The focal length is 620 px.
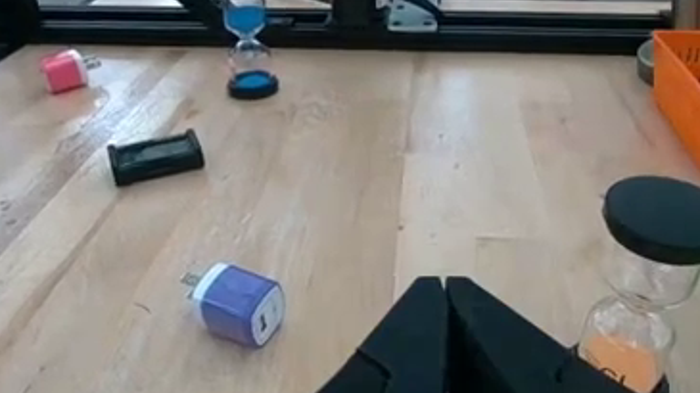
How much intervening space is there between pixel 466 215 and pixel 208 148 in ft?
0.710

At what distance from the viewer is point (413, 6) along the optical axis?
0.682 metres

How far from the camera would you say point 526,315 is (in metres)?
0.328

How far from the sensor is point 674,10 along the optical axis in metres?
0.556

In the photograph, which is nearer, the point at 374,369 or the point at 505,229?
the point at 374,369

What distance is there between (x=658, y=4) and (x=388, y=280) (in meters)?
0.586

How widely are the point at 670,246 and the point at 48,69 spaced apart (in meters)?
0.559

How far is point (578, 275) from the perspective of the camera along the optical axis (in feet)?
1.156

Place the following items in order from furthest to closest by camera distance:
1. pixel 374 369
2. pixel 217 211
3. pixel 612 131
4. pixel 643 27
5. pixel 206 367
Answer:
pixel 643 27, pixel 612 131, pixel 217 211, pixel 206 367, pixel 374 369

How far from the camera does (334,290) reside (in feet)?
1.154

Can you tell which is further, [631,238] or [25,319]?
[25,319]

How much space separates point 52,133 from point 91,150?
0.055m

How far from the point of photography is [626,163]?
1.493ft

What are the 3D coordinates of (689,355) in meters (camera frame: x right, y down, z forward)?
(0.169, 0.079, 0.298)

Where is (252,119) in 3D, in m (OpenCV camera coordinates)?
(-0.083, -0.066, 0.538)

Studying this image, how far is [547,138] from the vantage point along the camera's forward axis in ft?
1.614

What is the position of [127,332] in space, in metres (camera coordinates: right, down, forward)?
(-0.117, 0.072, 0.332)

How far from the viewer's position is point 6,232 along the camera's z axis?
0.413m

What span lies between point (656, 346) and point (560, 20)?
0.502m

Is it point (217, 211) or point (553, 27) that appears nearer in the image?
point (217, 211)

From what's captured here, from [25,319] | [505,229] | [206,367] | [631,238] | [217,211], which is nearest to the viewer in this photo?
[631,238]

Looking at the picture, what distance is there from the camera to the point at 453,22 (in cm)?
69.0

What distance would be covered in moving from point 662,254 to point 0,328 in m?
0.326
